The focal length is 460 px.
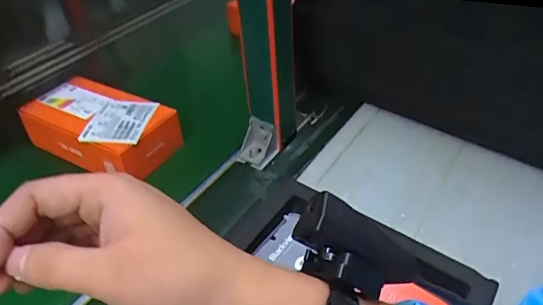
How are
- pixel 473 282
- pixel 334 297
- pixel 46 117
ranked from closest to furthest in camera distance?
pixel 334 297 → pixel 473 282 → pixel 46 117

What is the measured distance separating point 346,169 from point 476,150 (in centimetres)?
17.9

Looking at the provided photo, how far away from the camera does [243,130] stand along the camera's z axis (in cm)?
59.4

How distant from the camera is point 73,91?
0.641 m

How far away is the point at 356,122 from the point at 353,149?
0.032 m

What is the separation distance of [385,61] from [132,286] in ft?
1.247

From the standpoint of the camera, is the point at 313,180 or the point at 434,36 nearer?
the point at 434,36

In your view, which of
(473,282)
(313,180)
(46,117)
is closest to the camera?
(473,282)

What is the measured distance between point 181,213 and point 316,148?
0.354 m

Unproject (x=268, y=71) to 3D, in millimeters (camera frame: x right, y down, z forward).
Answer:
(-4, -97, 552)

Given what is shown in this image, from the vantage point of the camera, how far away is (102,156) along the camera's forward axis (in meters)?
0.540

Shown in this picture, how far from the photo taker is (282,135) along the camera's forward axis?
59.7 centimetres

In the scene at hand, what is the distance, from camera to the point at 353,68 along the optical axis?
1.782 feet

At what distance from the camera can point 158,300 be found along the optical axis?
0.214 m

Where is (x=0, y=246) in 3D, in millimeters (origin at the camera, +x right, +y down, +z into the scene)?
(-129, 45, 218)

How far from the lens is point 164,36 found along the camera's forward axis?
3.178ft

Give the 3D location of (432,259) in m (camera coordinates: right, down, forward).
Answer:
(0.146, 0.097, 0.416)

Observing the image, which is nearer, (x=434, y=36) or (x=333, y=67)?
(x=434, y=36)

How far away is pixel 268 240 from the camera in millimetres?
445

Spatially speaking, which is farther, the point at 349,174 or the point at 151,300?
the point at 349,174

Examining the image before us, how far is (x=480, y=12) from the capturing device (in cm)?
44.4

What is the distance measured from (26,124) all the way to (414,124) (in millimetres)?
529

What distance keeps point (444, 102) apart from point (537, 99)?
156 millimetres
